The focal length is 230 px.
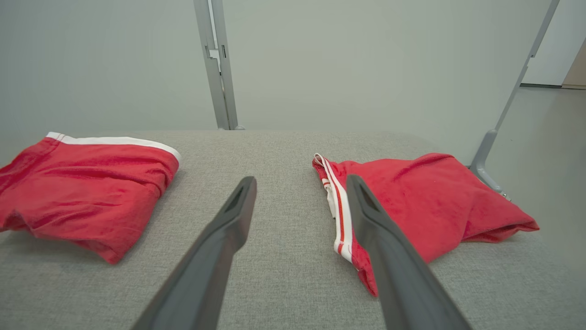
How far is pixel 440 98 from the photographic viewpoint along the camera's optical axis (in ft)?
2.469

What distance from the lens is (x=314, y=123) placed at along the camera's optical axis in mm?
806

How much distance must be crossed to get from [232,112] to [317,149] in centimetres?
49.3

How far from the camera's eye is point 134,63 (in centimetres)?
69.0

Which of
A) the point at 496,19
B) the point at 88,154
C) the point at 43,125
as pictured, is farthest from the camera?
the point at 43,125

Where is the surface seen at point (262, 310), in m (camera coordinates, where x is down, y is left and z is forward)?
(0.117, 0.024, 0.179)

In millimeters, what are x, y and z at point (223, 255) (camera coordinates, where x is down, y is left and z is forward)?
(29, 22, 72)

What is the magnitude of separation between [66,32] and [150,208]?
0.793 m

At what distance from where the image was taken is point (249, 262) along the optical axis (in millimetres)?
212

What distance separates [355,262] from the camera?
0.194m

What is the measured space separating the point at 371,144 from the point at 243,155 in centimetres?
23.5

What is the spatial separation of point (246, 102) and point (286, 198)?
571 millimetres

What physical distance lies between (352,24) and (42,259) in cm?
78.2

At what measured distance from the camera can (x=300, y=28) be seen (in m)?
0.649

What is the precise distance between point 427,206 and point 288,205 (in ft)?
0.501

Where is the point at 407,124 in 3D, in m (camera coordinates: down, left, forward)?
(-0.145, -0.410, 0.805)

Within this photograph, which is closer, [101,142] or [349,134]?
[101,142]

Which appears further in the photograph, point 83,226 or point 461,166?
point 461,166

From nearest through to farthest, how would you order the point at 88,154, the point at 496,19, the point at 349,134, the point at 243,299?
1. the point at 243,299
2. the point at 88,154
3. the point at 349,134
4. the point at 496,19

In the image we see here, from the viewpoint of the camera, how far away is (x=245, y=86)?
2.428 feet

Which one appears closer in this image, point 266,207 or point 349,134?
point 266,207

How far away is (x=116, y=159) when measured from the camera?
0.864 feet

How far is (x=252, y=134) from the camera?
46.3cm
